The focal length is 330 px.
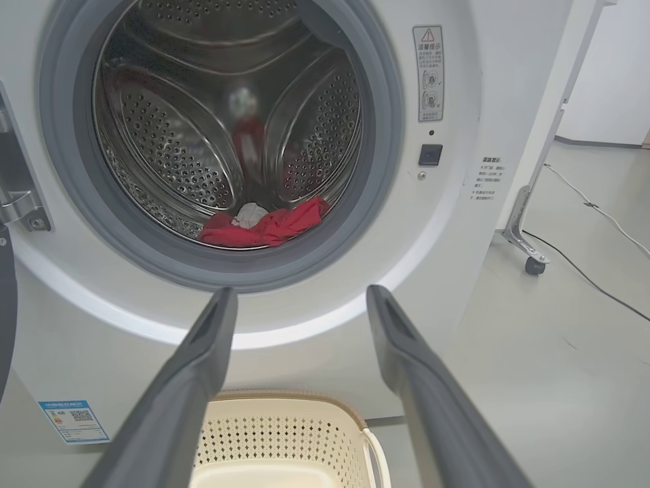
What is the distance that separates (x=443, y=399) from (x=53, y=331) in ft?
1.414

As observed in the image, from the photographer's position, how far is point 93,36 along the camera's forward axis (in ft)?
0.788

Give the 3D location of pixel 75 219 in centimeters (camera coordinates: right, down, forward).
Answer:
(-24.4, -2.5, 30.2)

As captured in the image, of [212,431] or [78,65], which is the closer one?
[78,65]

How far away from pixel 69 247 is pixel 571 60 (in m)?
1.086

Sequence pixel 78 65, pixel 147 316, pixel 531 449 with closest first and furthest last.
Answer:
pixel 78 65 → pixel 147 316 → pixel 531 449

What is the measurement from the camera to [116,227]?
0.316 meters

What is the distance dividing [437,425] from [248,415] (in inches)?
17.60

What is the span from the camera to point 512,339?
791 mm

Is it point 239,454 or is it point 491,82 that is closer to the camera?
point 491,82

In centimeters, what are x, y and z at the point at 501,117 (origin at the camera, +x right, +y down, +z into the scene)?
(15.8, -11.3, 31.3)

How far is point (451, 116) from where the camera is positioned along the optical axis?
31.0 cm

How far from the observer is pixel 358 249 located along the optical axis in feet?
1.246

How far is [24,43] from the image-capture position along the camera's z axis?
22.4 centimetres

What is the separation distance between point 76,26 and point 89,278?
236 mm

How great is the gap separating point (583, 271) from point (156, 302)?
1224mm

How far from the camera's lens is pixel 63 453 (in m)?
0.390

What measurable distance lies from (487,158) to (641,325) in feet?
3.025

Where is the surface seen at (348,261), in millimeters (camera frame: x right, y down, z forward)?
(26, 20, 386)

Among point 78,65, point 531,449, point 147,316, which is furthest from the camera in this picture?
point 531,449

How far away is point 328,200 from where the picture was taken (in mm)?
407

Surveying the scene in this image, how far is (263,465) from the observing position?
449mm

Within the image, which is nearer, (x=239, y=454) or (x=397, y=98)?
(x=397, y=98)
